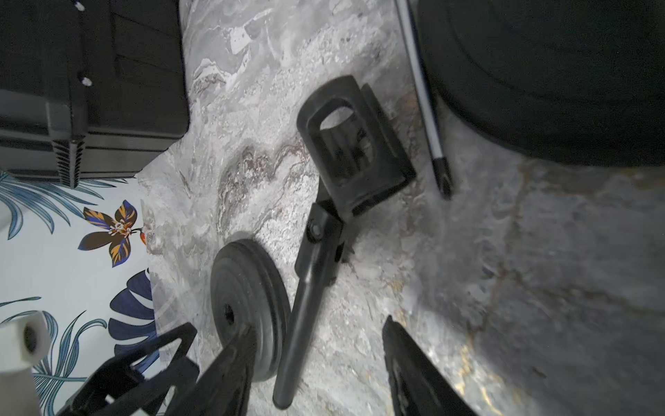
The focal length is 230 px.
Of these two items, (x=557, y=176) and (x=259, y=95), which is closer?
(x=557, y=176)

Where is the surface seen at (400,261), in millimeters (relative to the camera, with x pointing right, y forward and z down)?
(38, 113, 26)

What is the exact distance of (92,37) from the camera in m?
0.22

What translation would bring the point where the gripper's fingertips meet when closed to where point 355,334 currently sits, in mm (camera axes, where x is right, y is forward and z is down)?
(18, 38, 19)

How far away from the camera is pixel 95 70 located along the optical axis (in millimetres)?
216

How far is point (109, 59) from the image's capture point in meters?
0.23

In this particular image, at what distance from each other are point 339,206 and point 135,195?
657 millimetres

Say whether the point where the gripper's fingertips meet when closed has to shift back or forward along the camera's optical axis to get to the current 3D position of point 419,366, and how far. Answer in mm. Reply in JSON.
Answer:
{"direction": "back", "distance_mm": 27}

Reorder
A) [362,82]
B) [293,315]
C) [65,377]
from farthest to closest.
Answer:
[65,377] > [293,315] > [362,82]

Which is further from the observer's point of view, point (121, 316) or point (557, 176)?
point (121, 316)

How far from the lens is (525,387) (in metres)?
0.08

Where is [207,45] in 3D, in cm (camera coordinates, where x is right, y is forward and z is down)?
(-12.0, 24.3, -15.4)

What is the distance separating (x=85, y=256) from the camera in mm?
486

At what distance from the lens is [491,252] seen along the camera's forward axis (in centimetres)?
8.8

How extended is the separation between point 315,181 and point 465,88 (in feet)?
0.30

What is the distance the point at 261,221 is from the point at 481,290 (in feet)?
0.51

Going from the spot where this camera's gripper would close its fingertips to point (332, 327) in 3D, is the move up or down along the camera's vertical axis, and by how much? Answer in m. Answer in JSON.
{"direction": "down", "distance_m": 0.021}

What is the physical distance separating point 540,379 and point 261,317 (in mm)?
153

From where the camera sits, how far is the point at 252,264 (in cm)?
18.0

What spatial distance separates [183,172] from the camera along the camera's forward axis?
1.033ft

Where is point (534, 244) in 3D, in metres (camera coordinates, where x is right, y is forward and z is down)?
(0.073, 0.080, 0.013)

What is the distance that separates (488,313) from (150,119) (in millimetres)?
326

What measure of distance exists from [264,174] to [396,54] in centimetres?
12.0

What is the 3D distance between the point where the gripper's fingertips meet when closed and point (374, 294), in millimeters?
40

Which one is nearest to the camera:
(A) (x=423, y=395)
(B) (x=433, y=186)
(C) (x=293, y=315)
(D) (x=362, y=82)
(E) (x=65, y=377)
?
(A) (x=423, y=395)

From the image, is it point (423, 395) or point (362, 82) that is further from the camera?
point (362, 82)

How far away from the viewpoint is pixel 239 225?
219 mm
